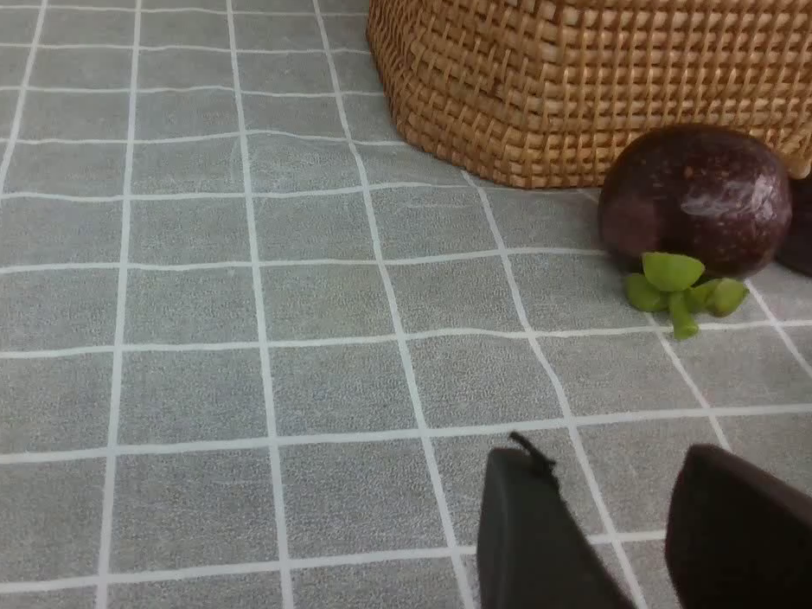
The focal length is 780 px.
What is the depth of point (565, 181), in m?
0.328
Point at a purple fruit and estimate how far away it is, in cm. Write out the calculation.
Pixel: (693, 198)
Edges: (689, 255), (705, 125)
Apparent size = √((705 − 689)² + (255 − 125)²) = 131 px
Actual size ≈ 4.6 cm
Depth = focal length × actual size ÷ apparent size = 780 × 4.6 ÷ 131 = 27.4 cm
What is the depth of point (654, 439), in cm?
24.7
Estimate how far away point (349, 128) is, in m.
0.352
